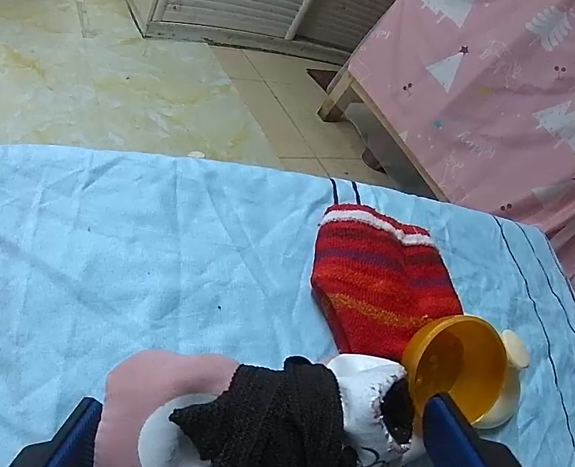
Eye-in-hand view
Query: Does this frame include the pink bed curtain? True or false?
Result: True.
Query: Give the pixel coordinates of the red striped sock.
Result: (377, 283)
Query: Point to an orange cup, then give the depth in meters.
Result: (455, 365), 0.139m
